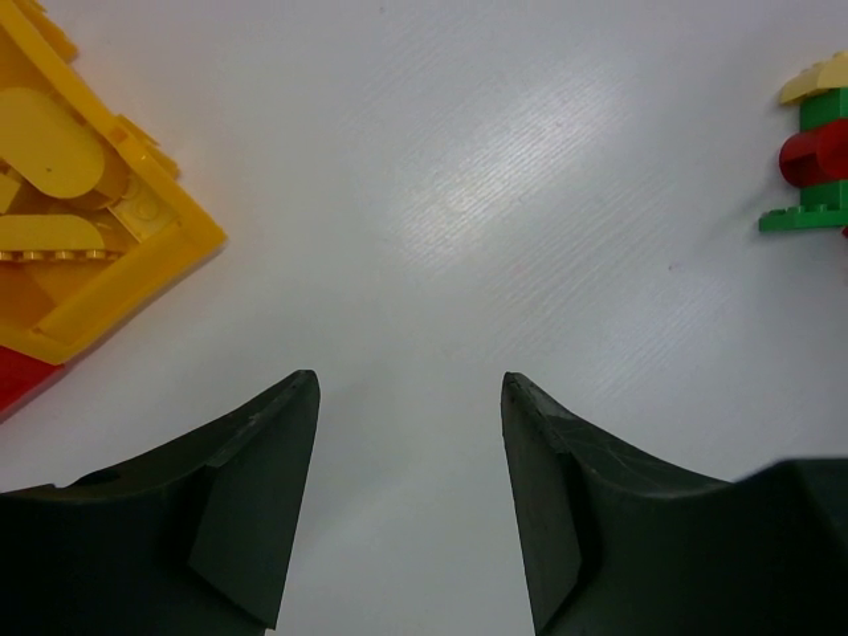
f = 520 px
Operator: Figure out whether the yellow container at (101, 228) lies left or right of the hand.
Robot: Left
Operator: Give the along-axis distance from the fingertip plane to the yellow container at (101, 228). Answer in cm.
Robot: 13.9 centimetres
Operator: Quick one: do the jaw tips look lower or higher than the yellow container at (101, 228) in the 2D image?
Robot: Lower
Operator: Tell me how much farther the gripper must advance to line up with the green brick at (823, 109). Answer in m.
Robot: 0.237 metres
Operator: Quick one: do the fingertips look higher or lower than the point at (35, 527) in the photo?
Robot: Higher
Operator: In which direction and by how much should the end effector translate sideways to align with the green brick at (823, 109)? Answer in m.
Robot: Right: 0.263 metres
